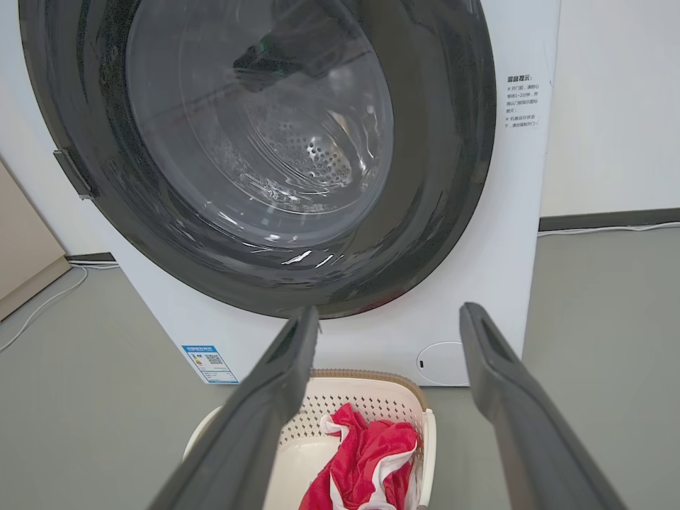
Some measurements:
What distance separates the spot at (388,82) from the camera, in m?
0.303 meters
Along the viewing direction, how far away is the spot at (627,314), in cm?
57.9 centimeters
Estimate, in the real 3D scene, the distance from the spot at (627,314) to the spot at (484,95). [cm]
56.6 centimeters
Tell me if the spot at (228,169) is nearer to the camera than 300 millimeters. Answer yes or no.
no
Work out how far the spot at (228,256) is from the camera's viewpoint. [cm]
47.9 centimeters
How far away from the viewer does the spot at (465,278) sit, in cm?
42.0 centimeters
